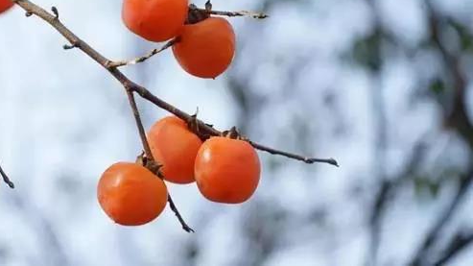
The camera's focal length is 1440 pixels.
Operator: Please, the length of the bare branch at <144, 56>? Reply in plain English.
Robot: Estimated 0.06 meters.
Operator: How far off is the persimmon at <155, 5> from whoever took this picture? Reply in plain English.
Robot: The camera is 1.20 meters from the persimmon at <155, 5>.
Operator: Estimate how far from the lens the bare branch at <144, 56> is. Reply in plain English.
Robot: That's 1.21 meters.
